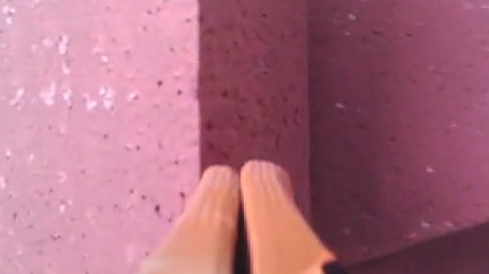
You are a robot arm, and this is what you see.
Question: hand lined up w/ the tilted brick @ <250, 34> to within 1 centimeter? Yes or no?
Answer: No

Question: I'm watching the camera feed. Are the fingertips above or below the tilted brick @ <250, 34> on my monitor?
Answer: Below

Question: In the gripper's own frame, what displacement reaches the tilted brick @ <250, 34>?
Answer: 0.002 m to the right, 0.026 m up and 0.037 m forward

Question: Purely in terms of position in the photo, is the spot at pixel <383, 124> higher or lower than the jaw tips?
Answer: Higher

